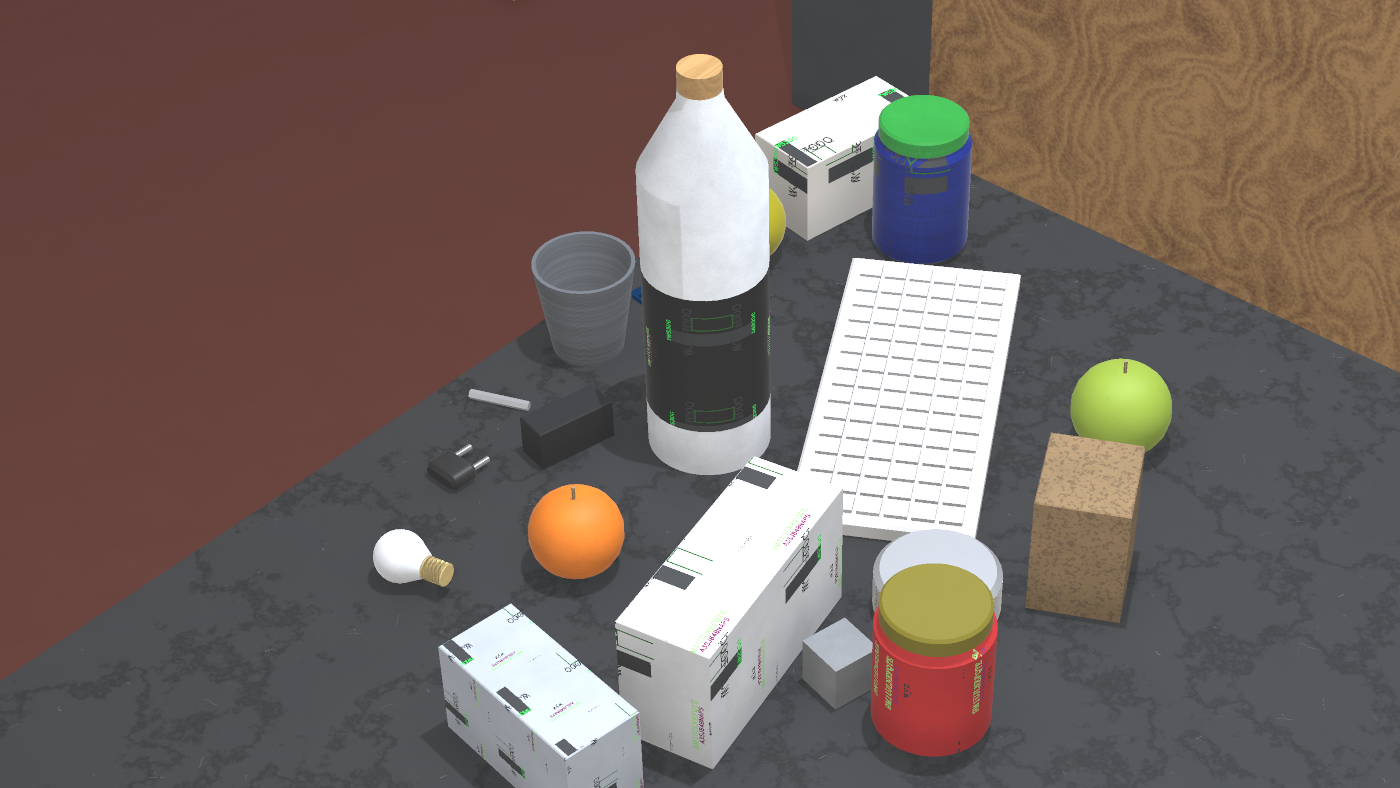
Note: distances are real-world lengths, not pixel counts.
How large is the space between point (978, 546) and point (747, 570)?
0.187 m

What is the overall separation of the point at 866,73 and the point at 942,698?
6.268ft

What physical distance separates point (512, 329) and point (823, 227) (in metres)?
1.162

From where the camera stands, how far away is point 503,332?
10.217ft

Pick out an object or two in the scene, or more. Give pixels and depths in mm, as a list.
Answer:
- block [838,663]: 1597 mm

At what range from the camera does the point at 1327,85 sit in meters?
1.933

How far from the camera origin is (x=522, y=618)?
5.185ft

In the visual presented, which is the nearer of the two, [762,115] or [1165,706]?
[1165,706]

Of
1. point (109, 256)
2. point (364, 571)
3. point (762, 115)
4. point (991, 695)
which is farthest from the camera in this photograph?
point (762, 115)

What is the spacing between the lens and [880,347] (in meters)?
1.869

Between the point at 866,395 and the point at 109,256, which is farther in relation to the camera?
the point at 109,256

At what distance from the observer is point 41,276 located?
322.5cm

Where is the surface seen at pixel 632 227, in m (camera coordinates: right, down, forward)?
(-0.087, -0.215, 3.277)

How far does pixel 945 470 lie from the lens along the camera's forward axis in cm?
176.7

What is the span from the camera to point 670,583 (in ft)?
5.130

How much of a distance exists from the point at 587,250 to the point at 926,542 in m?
0.377

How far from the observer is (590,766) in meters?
1.511

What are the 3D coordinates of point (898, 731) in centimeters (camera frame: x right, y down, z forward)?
(12.3, 20.9, 157.0)
